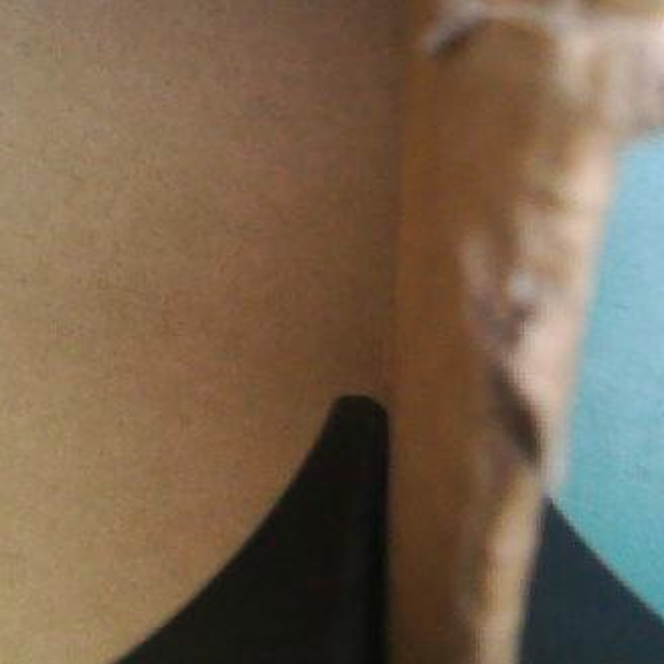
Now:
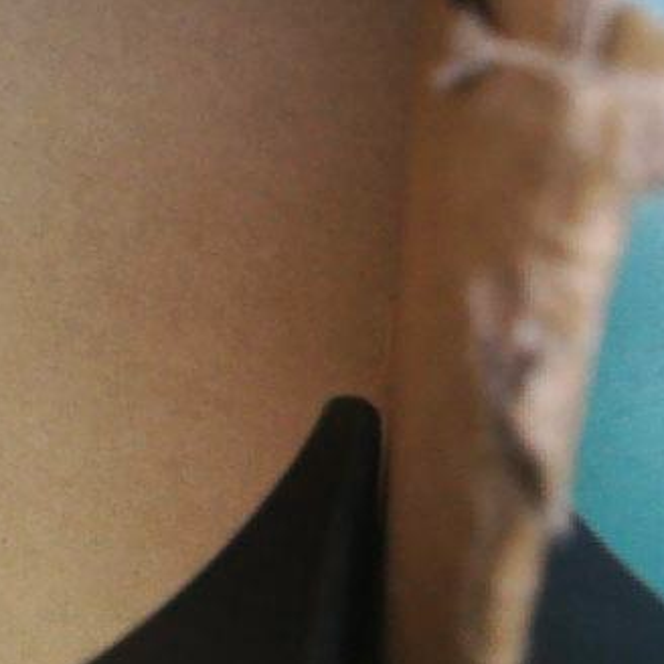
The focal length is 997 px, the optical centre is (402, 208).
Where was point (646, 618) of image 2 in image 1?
on the gripper
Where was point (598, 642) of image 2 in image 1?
on the gripper
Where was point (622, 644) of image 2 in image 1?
on the gripper
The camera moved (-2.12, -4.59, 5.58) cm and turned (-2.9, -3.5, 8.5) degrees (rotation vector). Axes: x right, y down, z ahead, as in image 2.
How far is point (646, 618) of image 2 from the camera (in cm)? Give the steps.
Same point in image 1: it moves with the camera, so can't triangulate
Depth by eye ≈ 7.5 cm
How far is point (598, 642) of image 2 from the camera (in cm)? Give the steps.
Same point in image 1: it moves with the camera, so can't triangulate
Depth by eye ≈ 7.1 cm
